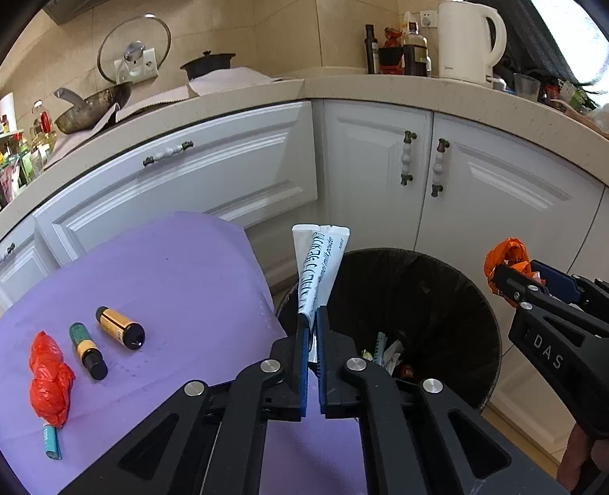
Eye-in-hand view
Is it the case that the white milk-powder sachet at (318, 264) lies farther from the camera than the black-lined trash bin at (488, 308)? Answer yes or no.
no

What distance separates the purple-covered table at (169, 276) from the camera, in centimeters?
22.6

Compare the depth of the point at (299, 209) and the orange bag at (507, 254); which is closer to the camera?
orange bag at (507, 254)

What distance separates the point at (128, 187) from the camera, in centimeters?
43.1

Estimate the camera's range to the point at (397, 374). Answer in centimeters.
34.8

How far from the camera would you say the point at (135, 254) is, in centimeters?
26.6

